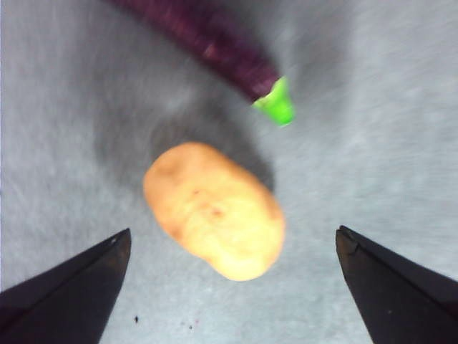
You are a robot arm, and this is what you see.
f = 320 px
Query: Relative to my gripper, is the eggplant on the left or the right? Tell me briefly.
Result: Left, no doubt.
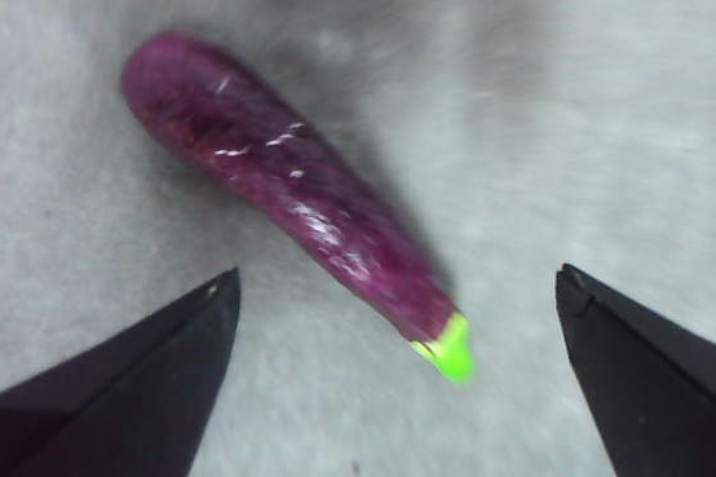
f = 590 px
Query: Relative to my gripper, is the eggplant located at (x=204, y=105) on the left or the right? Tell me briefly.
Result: Left, no doubt.
